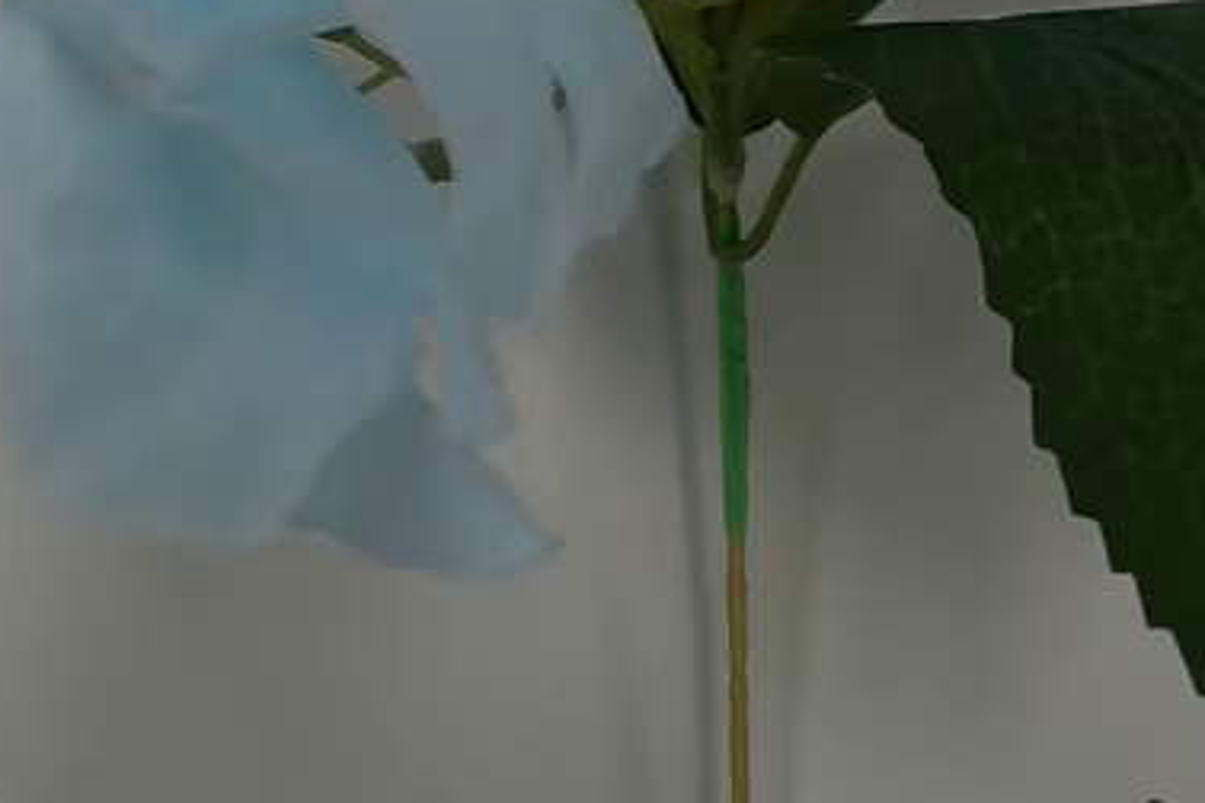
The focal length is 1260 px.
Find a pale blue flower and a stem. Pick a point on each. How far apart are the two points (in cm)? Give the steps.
Pale blue flower: pixel (244, 302), depth ~ 9.1 cm
Stem: pixel (727, 283), depth ~ 16.8 cm
Difference across the image ~ 4.6 cm
Depth difference = 16.8 - 9.1 = 7.7 cm
Total distance = sqrt(difference across the image**2 + depth difference**2) = sqrt(4.6**2 + 7.7**2) = 9.0 cm
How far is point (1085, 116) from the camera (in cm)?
10.3
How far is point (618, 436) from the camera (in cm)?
19.1
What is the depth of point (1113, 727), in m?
0.19
